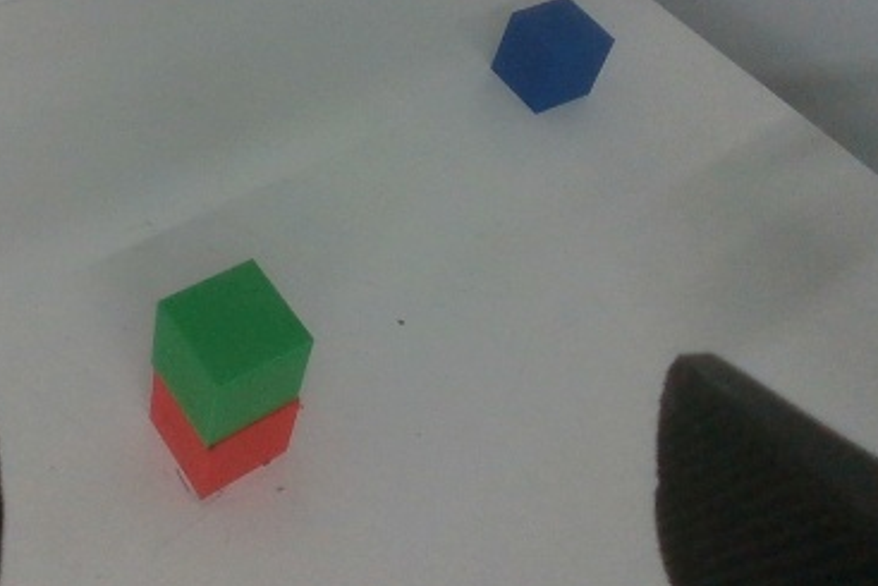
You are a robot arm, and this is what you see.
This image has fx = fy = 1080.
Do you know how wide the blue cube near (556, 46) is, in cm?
Approx. 6.8 centimeters.
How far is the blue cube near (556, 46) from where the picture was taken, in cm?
Approx. 68.8 centimeters.
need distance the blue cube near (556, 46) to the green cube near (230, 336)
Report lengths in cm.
Approx. 33.9 centimeters.
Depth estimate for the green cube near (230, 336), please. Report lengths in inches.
Approx. 17.7 inches.
